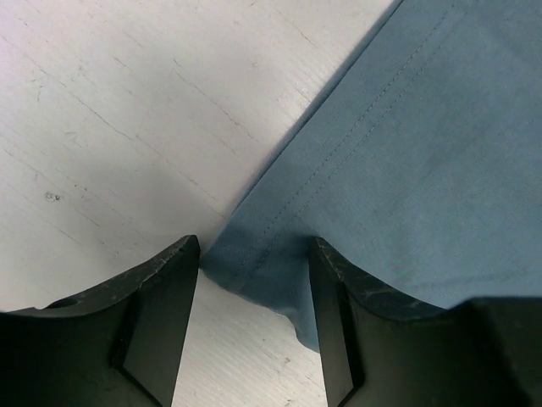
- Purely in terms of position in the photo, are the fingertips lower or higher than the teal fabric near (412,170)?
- Lower
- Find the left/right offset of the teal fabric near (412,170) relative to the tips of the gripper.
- Right 6.8 centimetres
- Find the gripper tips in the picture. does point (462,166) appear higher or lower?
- Higher
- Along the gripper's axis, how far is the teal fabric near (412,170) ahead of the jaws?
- Roughly 2.0 centimetres
